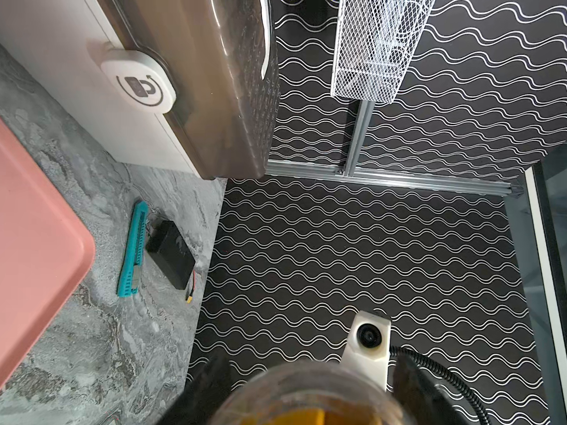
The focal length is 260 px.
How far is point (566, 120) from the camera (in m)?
0.632
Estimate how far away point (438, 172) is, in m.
0.856
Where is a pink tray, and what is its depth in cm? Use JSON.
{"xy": [17, 241], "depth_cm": 25.8}
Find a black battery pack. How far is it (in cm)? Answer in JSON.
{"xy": [168, 249], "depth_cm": 48.7}
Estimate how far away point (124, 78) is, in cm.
21.9
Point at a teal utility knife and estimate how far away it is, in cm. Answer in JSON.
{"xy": [129, 280], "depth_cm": 41.2}
